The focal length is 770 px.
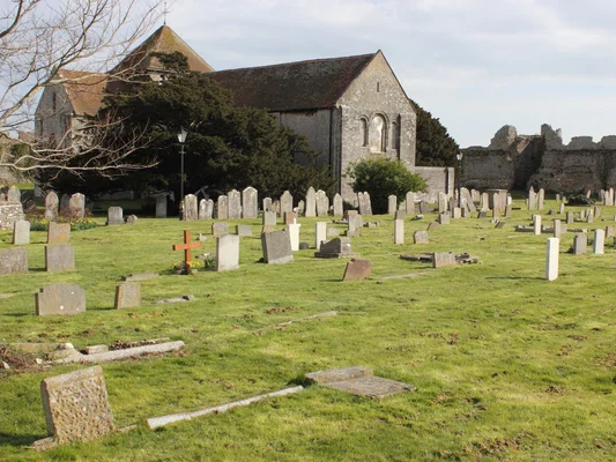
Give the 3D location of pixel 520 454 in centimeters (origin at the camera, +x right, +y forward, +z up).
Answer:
(191, 691, -201)

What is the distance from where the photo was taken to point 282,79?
4738 cm

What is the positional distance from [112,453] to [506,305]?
872 centimetres

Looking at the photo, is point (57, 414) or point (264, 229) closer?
point (57, 414)

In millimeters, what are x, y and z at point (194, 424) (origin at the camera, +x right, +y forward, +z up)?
(-1073, 7326, -1835)

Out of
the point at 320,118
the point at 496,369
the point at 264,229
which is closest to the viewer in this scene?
the point at 496,369

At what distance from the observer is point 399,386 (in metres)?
8.62

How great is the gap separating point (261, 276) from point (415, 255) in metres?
4.75

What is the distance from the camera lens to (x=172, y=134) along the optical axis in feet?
111

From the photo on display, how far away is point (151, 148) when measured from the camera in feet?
110

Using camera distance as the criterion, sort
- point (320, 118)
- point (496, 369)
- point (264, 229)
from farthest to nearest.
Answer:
point (320, 118)
point (264, 229)
point (496, 369)

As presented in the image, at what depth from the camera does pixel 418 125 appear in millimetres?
58477

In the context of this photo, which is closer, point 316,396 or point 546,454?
point 546,454

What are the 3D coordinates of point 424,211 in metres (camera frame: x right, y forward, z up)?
(5.79, 38.12, 0.95)

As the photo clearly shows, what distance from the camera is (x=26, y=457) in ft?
21.3

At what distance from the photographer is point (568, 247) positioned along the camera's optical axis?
73.1 feet

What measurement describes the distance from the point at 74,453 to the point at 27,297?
788cm

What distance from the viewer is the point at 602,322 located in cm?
1244

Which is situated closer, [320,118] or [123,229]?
[123,229]

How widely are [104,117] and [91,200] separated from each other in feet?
15.6

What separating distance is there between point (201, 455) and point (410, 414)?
230 centimetres

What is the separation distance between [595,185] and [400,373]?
175 feet

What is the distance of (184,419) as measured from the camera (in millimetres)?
7446
